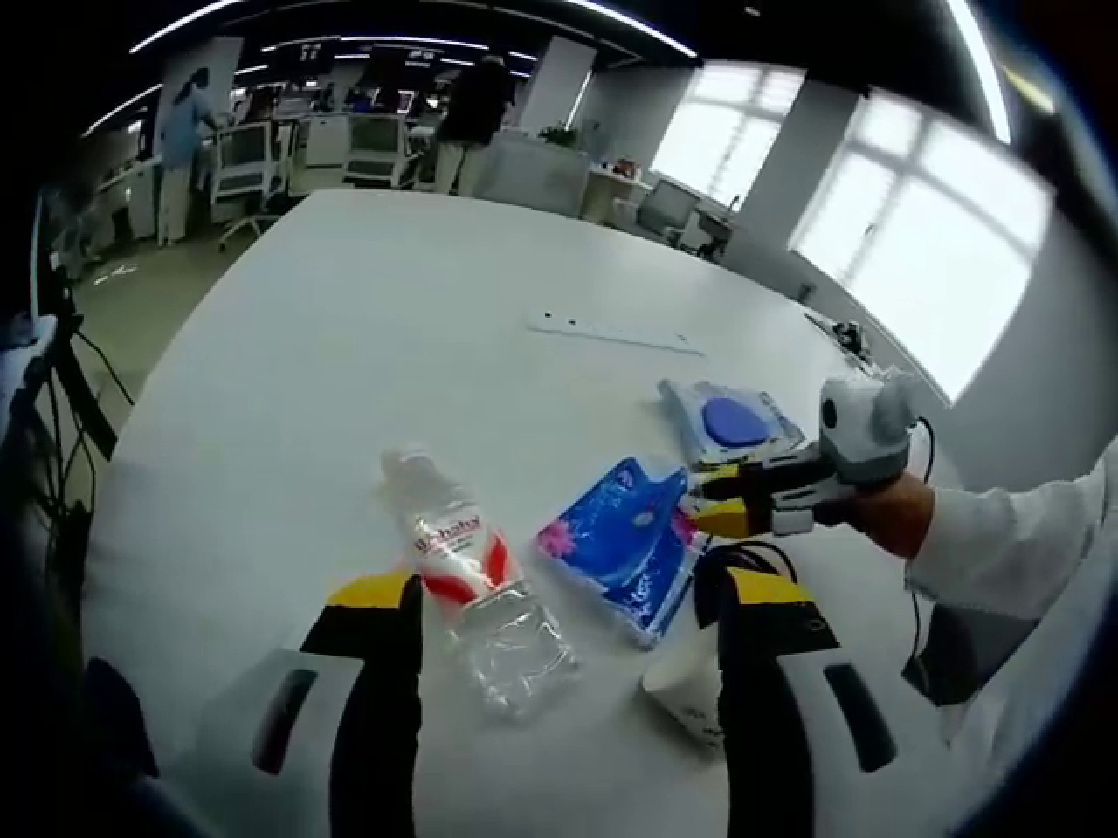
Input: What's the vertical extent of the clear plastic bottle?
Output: In this pose, the height of the clear plastic bottle is 0.056 metres.
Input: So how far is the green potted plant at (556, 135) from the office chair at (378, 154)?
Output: As the crow flies, the green potted plant at (556, 135) to the office chair at (378, 154) is 1.740 metres.
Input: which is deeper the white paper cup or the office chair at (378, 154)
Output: Given the white paper cup and the office chair at (378, 154), the farther one from the lens is the office chair.
